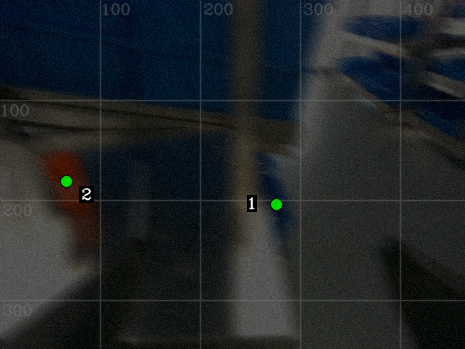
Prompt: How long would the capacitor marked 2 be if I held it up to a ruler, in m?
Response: About 0.094 m, I think.

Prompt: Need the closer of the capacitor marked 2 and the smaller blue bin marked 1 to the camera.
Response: It's the capacitor.

